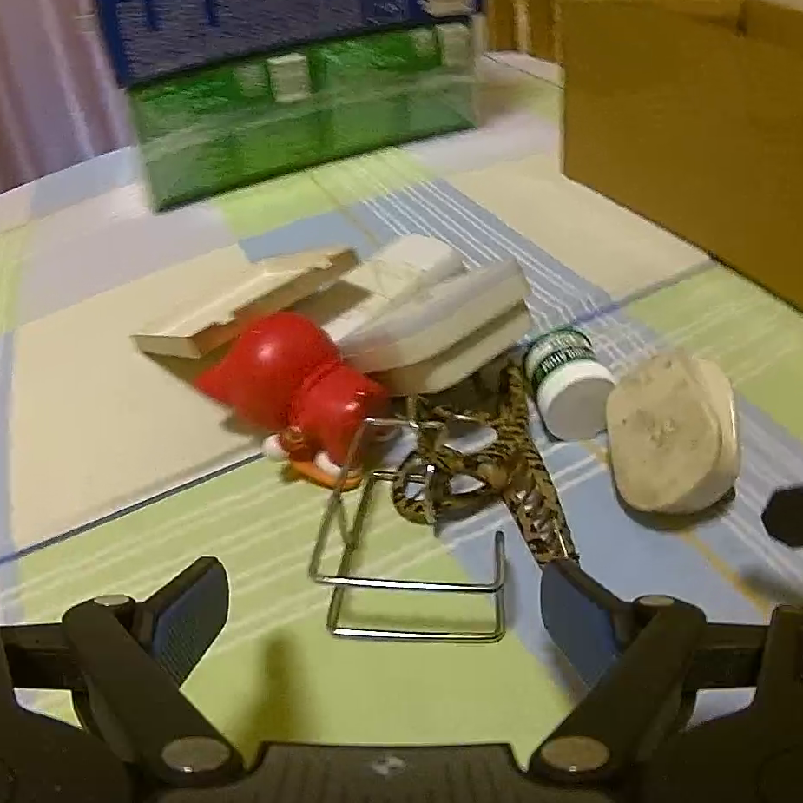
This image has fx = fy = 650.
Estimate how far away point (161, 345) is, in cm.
26.7
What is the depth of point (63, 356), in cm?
30.9
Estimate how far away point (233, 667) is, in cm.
18.3
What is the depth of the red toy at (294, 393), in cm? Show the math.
Actual size ≈ 4.0 cm
Edges: (265, 429), (334, 344)
Size in the image = √((334 - 265)² + (429 - 344)²) = 109 px
Distance from the camera = focal length · actual size / size in the image = 650 · 4.0 / 109 = 23.9 cm
